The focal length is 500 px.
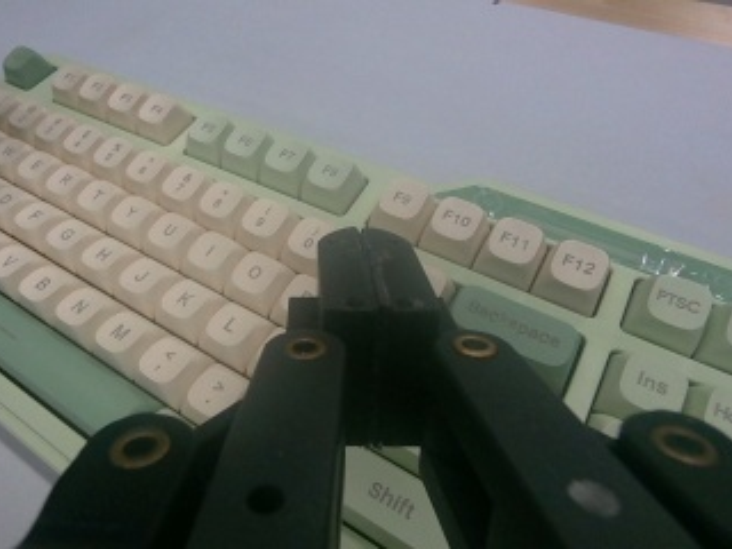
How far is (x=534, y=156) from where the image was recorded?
0.238 m

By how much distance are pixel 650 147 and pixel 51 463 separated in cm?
26.9

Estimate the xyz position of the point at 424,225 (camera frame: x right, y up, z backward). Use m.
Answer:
(0.019, 0.016, -0.165)

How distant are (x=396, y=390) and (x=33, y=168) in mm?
188

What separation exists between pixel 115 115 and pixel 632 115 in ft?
0.800

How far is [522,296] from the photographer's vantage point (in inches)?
5.99

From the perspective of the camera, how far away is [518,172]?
0.760 ft

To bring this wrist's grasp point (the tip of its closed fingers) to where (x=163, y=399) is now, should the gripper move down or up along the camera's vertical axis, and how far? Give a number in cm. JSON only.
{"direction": "down", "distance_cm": 2.9}

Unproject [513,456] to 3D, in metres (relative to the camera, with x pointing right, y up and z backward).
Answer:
(0.015, -0.019, -0.052)

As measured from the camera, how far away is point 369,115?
0.260 meters

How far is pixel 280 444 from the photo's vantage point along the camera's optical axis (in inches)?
2.07

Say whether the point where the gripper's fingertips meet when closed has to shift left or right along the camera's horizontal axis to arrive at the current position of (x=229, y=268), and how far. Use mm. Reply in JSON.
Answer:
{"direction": "left", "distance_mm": 43}

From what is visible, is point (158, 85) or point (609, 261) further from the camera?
point (158, 85)

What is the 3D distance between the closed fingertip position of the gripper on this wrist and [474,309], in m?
0.044

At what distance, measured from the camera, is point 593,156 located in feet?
0.778

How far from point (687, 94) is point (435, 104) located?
0.126 metres

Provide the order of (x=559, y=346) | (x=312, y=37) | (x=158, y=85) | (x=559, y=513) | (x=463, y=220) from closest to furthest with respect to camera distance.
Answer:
1. (x=559, y=513)
2. (x=559, y=346)
3. (x=463, y=220)
4. (x=158, y=85)
5. (x=312, y=37)

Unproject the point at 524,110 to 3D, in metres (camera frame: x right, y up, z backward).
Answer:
(0.080, 0.083, -0.260)

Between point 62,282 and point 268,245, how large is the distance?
7.0 cm

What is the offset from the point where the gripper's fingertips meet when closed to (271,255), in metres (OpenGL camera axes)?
(-0.031, 0.013, -0.051)

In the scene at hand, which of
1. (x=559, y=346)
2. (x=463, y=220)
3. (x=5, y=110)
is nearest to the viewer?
(x=559, y=346)

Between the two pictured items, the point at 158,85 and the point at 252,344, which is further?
the point at 158,85

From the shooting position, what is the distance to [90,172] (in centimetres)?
19.1

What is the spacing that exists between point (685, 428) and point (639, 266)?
0.109 m

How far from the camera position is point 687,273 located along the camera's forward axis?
0.507ft

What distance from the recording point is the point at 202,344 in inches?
5.75

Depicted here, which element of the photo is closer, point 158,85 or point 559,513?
point 559,513
